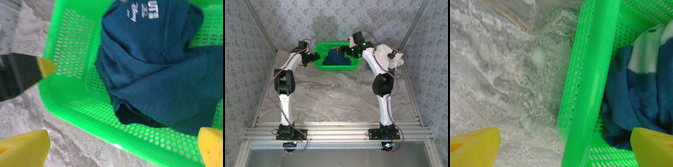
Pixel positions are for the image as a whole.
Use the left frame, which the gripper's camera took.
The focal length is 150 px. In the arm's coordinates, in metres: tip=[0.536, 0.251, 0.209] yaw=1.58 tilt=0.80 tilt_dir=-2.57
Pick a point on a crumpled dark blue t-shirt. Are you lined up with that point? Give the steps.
Crumpled dark blue t-shirt: pixel (160, 71)
Spot straight below the gripper: (168, 121)
Gap right in the image ≈ -0.001 m
Gap up in the image ≈ 0.064 m
Image right, in the arm's axes = (cos(yaw), sin(yaw)) = (cos(1.58), sin(1.58)) = (-0.009, 1.000)
Image up, in the arm's axes = (-sin(yaw), cos(yaw)) = (-1.000, -0.009)
Move = gap right · image right + gap up · image up = -0.001 · (-0.009, 1.000) + 0.064 · (-1.000, -0.009) = (-0.064, -0.002) m
Target = tip + move = (0.536, 0.251) + (-0.064, -0.002) = (0.472, 0.249) m
Distance to move = √((-0.064)² + (-0.002)²) = 0.064 m
Lined up (within 0.02 m)? 0.064 ≥ 0.02, so no
